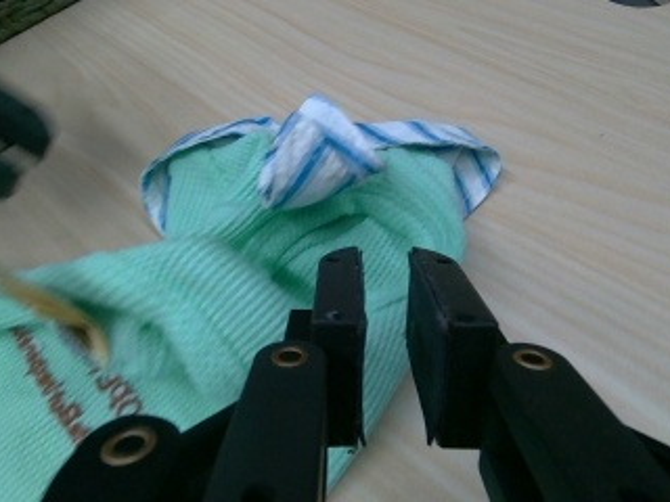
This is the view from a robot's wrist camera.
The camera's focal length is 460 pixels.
Between the spot at pixel (235, 226) and the spot at pixel (392, 67), the one more in the foreground is the spot at pixel (235, 226).
The difference in camera distance, the spot at pixel (403, 116) minus the spot at pixel (252, 212), is 63 mm.
Between the spot at pixel (32, 344) and the spot at pixel (409, 84), the lens is nearest to the spot at pixel (32, 344).
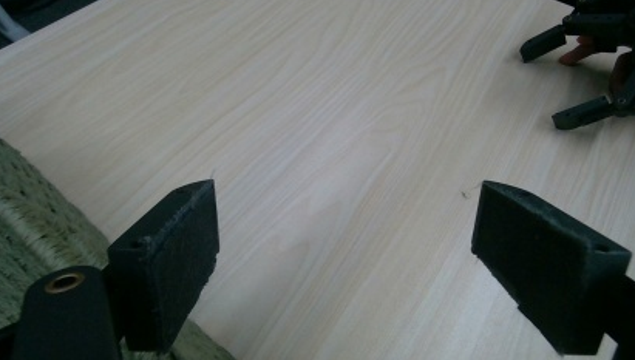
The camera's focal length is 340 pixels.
Between the spot at pixel (303, 102) and the spot at pixel (600, 323), the one more in the foreground is the spot at pixel (600, 323).
The difference in camera distance, the spot at pixel (617, 122) minus the spot at pixel (159, 298), is 260 mm.
